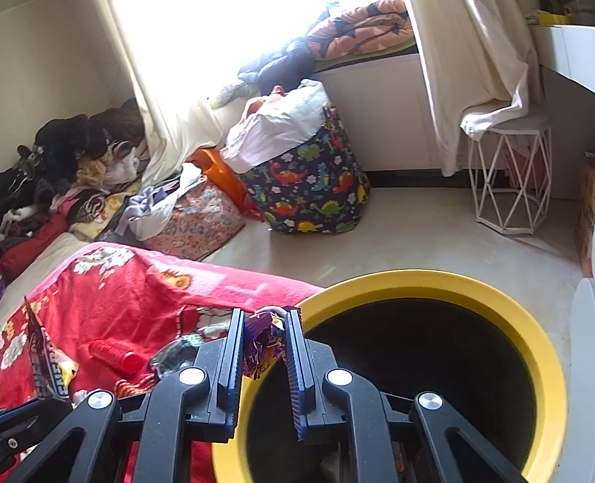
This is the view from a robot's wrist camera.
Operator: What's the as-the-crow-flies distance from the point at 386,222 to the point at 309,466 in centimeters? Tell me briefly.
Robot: I'd say 112.1 centimetres.
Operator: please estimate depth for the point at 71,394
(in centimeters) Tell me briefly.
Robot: Its depth is about 27.7 centimetres.
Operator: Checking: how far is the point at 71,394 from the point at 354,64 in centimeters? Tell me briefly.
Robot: Just about 144.6 centimetres.
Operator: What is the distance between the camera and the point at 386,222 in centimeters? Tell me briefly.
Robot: Approximately 128.0 centimetres.
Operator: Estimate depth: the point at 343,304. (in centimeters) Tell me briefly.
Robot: It's about 28.6 centimetres away.
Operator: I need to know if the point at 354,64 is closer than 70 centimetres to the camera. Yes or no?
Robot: No.
